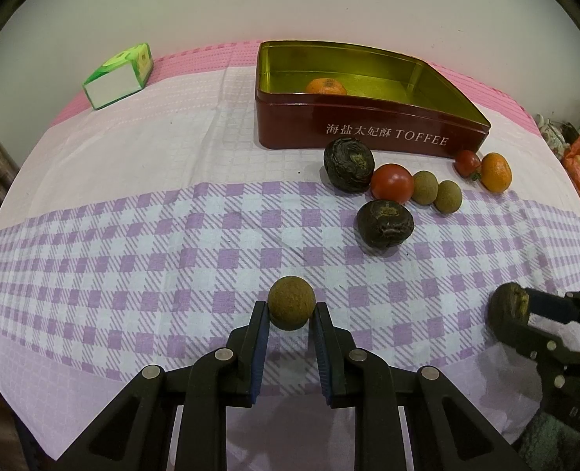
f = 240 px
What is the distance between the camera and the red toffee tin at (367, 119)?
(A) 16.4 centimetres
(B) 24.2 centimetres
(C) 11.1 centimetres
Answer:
A
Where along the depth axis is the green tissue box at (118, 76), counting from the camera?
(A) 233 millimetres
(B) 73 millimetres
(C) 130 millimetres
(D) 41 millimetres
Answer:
A
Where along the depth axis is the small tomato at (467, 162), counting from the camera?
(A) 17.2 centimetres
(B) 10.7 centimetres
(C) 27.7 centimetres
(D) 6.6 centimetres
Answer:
A
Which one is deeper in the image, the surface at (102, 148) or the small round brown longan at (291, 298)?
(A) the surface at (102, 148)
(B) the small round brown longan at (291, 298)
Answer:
A
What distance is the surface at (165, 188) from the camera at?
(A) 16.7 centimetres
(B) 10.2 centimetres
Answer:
A
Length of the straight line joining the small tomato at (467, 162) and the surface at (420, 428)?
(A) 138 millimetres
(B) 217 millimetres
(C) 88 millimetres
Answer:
B
